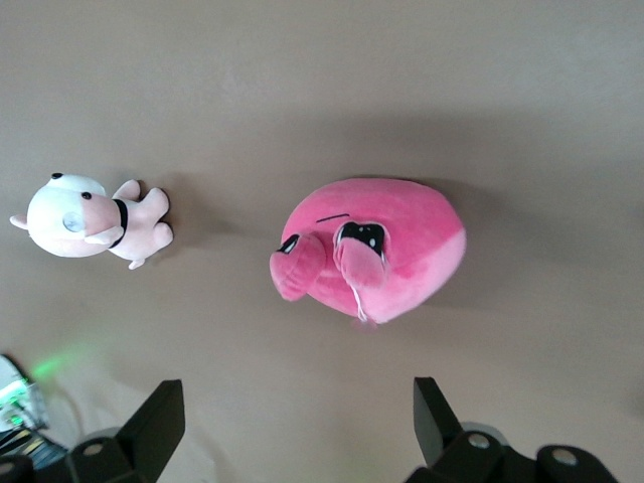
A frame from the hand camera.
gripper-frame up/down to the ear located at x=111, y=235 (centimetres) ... up: 3.1
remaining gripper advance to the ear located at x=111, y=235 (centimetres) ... 32.6
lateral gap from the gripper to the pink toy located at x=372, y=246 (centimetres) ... right: 4.9
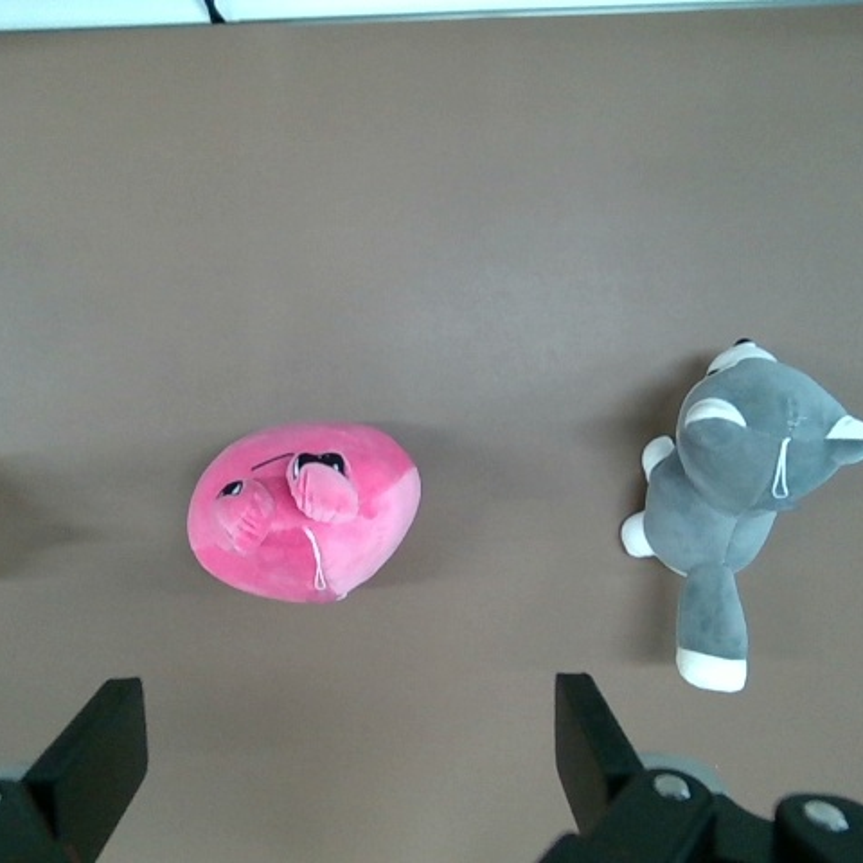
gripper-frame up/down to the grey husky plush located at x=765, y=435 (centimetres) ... up: 2.1
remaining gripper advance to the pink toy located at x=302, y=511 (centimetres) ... 31.2
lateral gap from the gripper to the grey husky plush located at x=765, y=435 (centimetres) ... right: 27.3
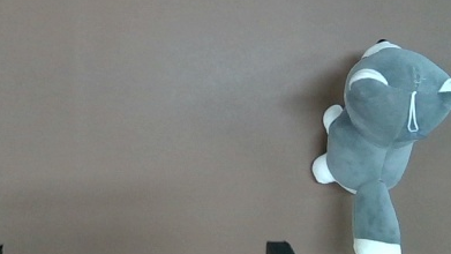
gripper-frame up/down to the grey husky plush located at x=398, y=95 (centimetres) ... up: 1.4
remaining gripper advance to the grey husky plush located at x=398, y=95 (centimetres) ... 33.1
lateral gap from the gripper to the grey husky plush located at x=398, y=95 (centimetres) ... right: 27.4
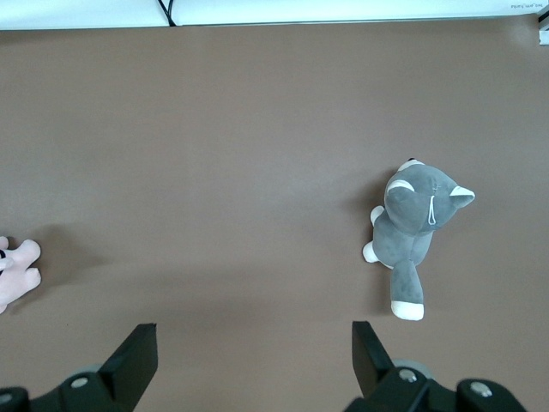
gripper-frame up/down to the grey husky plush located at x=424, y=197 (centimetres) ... up: 3.4
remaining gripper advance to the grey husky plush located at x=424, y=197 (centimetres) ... 35.3
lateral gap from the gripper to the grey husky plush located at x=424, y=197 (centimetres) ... right: 24.3
